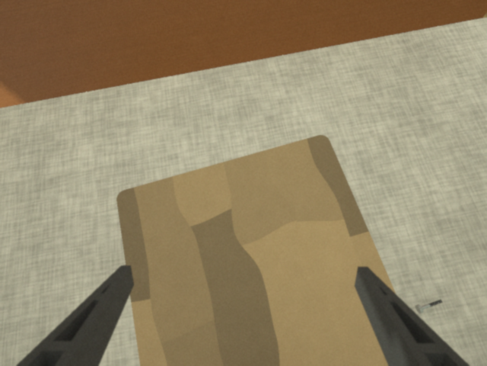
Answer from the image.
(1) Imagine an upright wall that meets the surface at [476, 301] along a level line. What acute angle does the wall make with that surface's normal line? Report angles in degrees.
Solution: 0
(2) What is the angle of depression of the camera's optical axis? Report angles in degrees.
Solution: 70
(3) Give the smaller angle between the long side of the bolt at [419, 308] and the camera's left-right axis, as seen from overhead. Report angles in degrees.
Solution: 18
